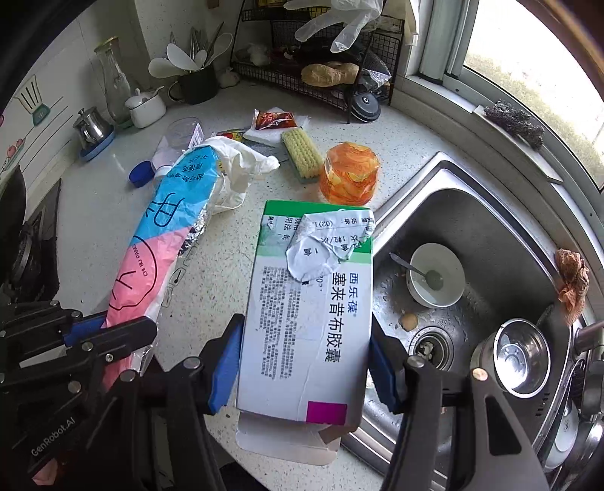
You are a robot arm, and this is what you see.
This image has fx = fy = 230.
How far back from pixel 273,452 is pixel 494,256 along the optical axis? 22.5 centimetres.
Please report the distance between the lens and pixel 126,279. 9.7 centimetres.
Are the camera and pixel 214,158 separated by more than 30 centimetres? (Y/N) N.
Tell me the distance from the camera to pixel 147,258. 10.4 centimetres.
